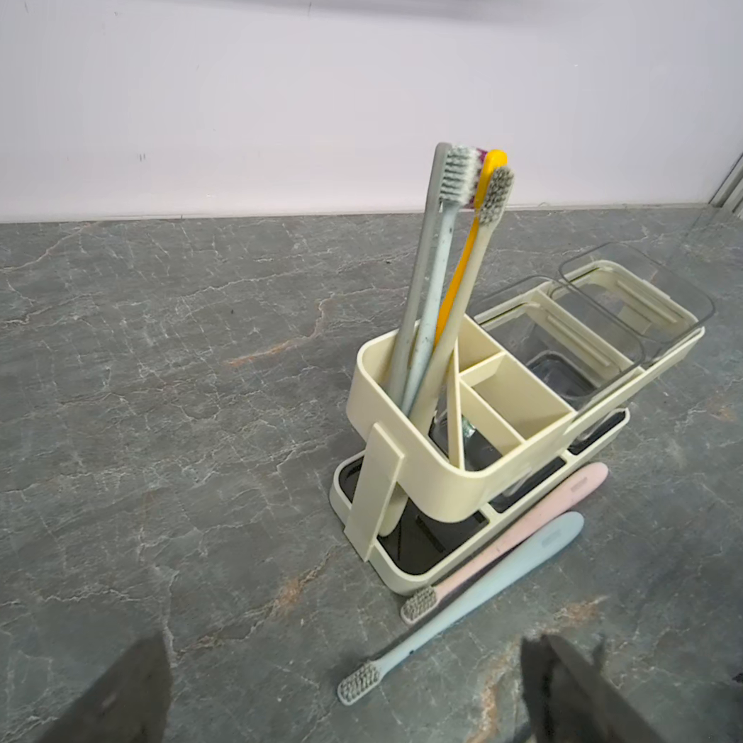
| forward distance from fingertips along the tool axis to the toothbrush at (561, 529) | 17.0 centimetres |
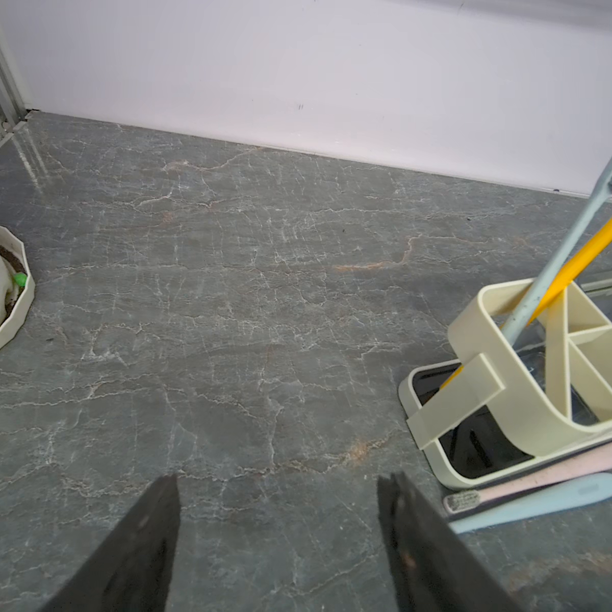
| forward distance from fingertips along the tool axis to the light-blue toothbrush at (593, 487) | 9.8 centimetres |
